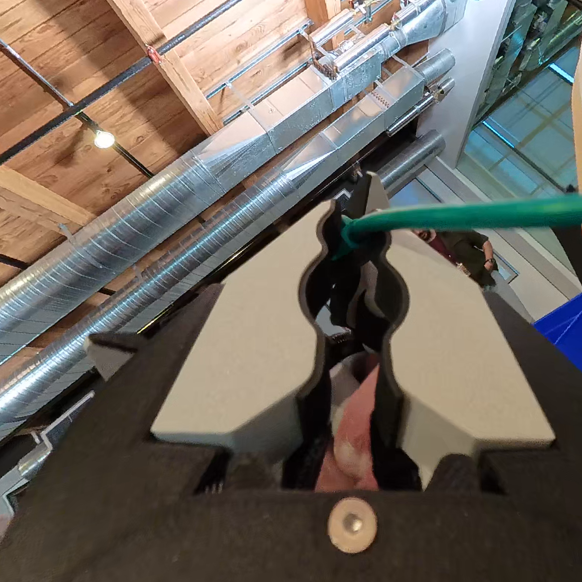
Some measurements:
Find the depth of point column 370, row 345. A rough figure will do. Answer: Approximately 8 in
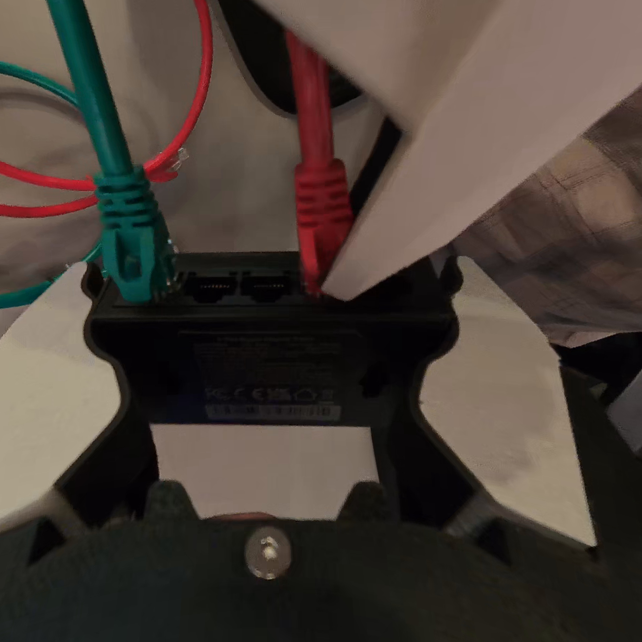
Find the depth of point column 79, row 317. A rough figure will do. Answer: Approximately 3 in
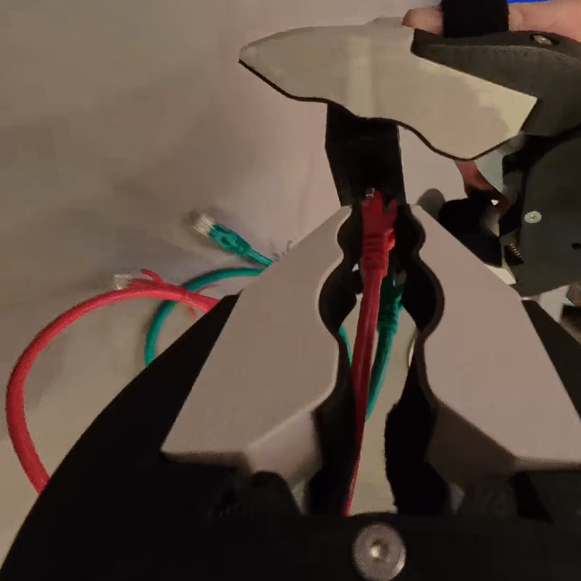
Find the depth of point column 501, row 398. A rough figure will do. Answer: Approximately 3 in
